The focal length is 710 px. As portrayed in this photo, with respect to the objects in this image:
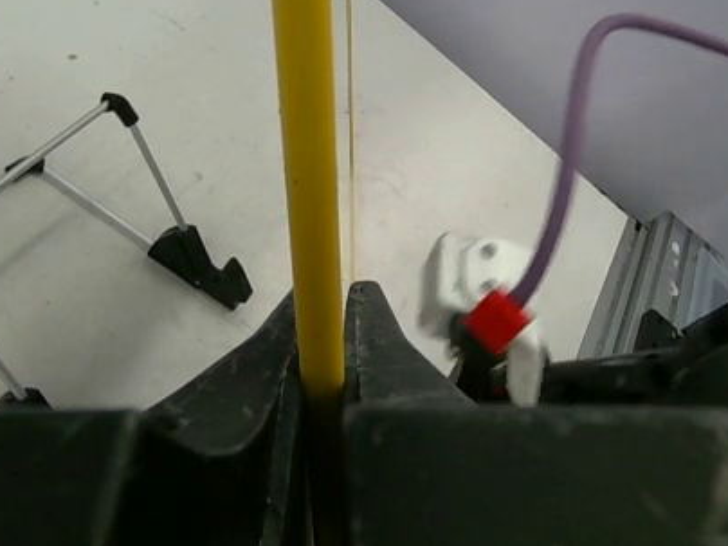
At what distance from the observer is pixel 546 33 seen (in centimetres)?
80.3

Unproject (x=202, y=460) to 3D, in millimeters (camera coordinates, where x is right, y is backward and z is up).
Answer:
(-10, -44, -11)

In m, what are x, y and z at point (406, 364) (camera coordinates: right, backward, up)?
(0.006, -0.098, -0.012)

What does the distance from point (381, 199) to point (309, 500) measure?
1.767 feet

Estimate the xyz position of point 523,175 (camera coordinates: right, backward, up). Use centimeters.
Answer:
(17.5, -76.9, 10.7)

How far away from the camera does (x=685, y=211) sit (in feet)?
2.816

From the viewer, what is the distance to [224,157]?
1.859 feet

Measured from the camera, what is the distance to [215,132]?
575mm

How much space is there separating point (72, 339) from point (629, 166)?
677 millimetres

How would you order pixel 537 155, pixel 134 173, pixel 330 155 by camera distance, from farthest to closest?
pixel 537 155
pixel 134 173
pixel 330 155

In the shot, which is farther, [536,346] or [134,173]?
[134,173]

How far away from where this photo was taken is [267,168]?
584 millimetres

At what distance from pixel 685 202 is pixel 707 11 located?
232 millimetres

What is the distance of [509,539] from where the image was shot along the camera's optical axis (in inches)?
1.24

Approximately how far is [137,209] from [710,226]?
0.683 m

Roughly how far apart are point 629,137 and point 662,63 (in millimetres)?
97

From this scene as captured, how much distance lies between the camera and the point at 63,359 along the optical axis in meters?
0.420

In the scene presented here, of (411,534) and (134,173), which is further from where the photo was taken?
(134,173)

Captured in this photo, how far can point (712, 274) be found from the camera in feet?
2.807

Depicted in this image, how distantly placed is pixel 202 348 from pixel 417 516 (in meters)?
0.451

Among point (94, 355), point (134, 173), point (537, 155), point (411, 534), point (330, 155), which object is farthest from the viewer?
point (537, 155)

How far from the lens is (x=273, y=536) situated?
70 mm
